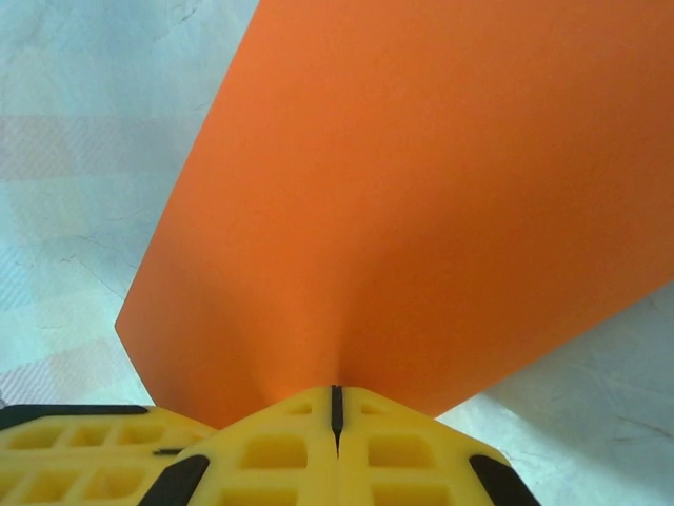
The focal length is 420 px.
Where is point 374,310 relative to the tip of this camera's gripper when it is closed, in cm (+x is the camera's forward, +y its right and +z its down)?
(0.5, 0.8, -2.2)

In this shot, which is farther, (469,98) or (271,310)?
(271,310)

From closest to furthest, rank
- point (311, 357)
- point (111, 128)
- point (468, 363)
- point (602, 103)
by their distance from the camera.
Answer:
1. point (602, 103)
2. point (468, 363)
3. point (311, 357)
4. point (111, 128)

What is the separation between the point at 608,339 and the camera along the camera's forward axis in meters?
0.077

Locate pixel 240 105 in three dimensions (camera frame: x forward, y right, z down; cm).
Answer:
(10.5, -2.3, -3.8)

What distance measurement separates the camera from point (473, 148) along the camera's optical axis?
0.252 feet

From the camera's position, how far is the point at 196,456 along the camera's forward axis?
63 mm

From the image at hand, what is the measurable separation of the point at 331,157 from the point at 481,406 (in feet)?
0.222

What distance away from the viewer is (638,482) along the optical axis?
0.260ft

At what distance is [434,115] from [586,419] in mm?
68

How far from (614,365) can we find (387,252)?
48 mm

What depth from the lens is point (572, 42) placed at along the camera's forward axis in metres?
0.065

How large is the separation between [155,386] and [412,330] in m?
0.114

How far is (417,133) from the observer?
82 mm

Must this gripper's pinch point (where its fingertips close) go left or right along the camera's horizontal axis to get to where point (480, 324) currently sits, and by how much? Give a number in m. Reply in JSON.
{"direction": "right", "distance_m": 0.029}

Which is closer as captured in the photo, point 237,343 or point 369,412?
point 369,412

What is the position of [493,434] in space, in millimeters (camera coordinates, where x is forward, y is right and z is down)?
(96, 38, 42)

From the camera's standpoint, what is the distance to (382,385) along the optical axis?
0.336 feet

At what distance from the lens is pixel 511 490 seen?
0.179 ft

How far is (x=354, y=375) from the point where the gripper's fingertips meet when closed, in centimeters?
1.5

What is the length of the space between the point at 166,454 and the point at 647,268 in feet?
0.351

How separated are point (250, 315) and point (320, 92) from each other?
6.5cm

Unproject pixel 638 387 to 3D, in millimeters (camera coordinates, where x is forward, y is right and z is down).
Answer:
(75, 56, 24)

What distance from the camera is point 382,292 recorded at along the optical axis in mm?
95

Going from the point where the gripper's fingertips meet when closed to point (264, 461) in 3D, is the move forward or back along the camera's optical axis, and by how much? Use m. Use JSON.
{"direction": "back", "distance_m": 0.021}

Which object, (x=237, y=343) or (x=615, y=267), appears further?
(x=237, y=343)

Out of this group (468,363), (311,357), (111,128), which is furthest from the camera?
(111,128)
